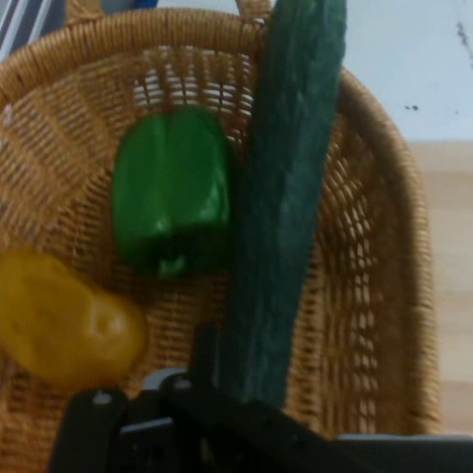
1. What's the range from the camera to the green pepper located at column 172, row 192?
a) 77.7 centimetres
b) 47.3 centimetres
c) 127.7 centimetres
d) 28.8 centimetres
d)
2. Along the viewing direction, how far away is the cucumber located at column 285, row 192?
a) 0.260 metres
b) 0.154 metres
a)
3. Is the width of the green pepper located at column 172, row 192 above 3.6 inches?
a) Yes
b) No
b)
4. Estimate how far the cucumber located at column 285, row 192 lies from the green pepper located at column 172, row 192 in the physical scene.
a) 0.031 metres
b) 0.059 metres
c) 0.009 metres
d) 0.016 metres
b)
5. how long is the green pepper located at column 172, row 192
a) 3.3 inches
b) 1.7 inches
a)
